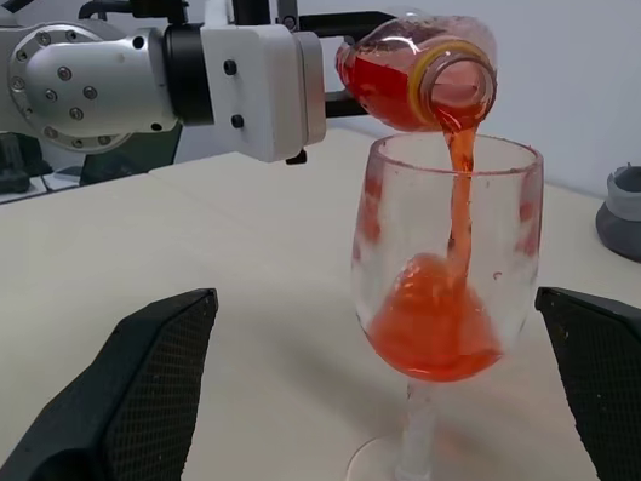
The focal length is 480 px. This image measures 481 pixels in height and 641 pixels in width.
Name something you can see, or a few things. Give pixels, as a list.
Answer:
- glass [448, 331]

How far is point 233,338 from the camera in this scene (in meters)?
0.33

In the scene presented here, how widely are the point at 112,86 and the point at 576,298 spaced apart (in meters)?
0.20

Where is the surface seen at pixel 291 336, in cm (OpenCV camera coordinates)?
(-2.0, 6.6, 33.0)

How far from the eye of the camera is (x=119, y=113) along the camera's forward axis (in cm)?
21.7

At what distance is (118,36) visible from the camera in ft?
0.70

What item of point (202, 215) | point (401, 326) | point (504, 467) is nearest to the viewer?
point (401, 326)

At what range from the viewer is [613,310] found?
8.1 centimetres

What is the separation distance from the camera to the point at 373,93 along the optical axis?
190 mm

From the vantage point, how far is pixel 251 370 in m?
0.30

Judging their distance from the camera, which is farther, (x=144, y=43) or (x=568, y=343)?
(x=144, y=43)

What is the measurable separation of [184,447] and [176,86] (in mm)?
176

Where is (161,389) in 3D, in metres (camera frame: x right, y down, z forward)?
(-0.024, 0.022, 0.071)

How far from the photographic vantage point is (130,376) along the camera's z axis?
0.06 m

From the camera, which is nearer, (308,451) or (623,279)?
(308,451)

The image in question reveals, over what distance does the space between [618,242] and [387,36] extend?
0.34m

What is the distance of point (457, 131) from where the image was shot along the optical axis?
17.2 cm

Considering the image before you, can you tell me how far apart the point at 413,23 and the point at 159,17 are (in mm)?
115
